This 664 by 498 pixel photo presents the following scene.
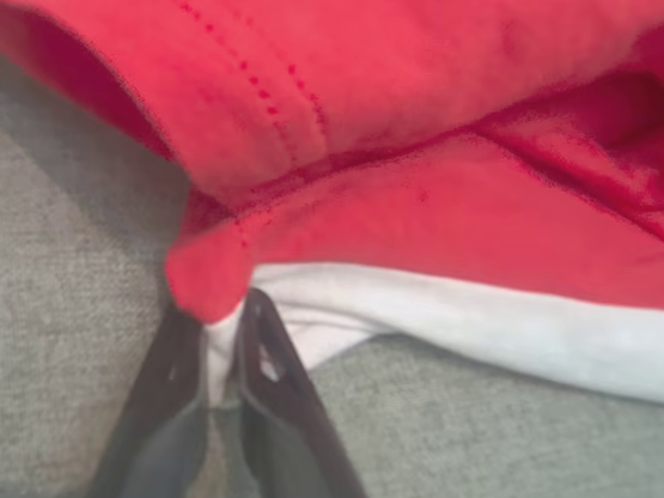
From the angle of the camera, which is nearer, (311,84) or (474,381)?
(311,84)

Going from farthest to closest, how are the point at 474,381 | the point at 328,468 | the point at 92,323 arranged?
the point at 474,381
the point at 92,323
the point at 328,468

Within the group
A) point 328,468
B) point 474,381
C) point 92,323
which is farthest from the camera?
point 474,381

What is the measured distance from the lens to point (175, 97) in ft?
0.229

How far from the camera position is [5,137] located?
9.6cm

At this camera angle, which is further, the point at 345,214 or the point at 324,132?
the point at 345,214

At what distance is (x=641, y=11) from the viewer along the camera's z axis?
0.094 m

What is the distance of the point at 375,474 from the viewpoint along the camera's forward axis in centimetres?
10.2

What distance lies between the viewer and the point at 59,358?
8.6 cm

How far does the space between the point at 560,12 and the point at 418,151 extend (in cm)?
3.1

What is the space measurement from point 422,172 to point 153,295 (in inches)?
2.07

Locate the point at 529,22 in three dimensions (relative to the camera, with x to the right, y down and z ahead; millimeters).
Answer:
(27, -32, 88)

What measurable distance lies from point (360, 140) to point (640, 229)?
0.245 ft

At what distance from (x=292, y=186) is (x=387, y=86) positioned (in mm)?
22

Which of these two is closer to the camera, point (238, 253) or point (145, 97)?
point (145, 97)

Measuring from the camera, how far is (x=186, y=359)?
0.269ft

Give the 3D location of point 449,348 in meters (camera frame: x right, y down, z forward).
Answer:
(0.021, 0.018, 0.112)

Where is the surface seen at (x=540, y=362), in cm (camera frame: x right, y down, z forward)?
(3.9, 2.1, 11.8)

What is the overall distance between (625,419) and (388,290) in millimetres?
62

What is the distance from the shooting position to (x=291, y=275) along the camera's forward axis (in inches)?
3.91

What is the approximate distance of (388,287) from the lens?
0.104m

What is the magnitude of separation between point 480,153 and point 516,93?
0.022m

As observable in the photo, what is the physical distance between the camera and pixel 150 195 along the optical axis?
103 mm
